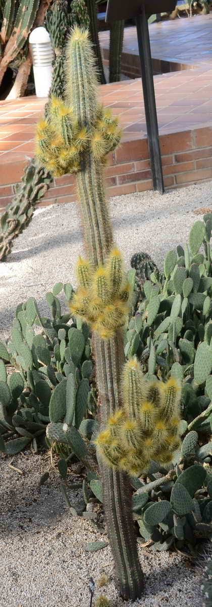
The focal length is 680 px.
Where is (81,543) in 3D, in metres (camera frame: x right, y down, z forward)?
(-0.07, 0.72, 2.04)

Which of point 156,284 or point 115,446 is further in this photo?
point 156,284

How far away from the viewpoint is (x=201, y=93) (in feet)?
23.7

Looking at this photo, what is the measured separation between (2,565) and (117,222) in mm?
3300

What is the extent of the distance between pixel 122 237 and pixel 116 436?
3269 millimetres

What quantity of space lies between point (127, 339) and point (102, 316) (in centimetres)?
123

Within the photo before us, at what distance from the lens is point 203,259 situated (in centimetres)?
328

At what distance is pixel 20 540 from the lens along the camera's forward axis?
2.09m

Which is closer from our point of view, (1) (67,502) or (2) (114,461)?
(2) (114,461)

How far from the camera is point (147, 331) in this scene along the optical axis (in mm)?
2781

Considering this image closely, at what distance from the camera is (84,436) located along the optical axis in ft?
7.39

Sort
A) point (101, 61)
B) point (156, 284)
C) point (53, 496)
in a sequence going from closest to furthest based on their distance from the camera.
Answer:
point (53, 496)
point (156, 284)
point (101, 61)

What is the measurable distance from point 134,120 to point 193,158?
94 centimetres

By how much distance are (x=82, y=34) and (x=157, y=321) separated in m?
1.65

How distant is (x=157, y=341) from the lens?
2705mm

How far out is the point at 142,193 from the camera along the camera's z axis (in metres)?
5.61

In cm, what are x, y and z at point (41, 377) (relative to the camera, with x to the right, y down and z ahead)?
(-25, 28, 259)

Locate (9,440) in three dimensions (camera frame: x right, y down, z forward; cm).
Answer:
(-36, 51, 255)

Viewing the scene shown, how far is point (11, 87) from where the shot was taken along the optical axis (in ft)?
28.6

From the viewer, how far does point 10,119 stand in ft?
22.6

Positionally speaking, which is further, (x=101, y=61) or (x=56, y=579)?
(x=101, y=61)

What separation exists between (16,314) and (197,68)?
6.66 m

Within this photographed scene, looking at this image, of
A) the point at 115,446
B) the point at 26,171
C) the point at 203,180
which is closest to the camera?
the point at 115,446
